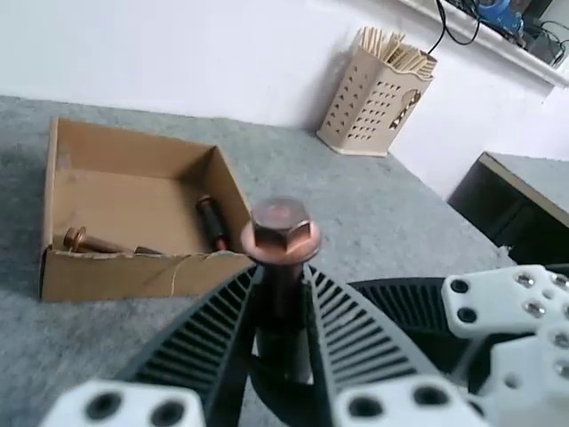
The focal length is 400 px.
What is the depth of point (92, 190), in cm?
35.1
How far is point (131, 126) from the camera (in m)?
0.465
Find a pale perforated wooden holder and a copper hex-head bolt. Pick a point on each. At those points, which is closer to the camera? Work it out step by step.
Pale perforated wooden holder: pixel (378, 94), depth ≈ 66.6 cm
Copper hex-head bolt: pixel (284, 234), depth ≈ 10.2 cm
Compare the depths: 10.2 < 66.6
Closer: copper hex-head bolt
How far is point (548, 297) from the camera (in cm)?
11.2
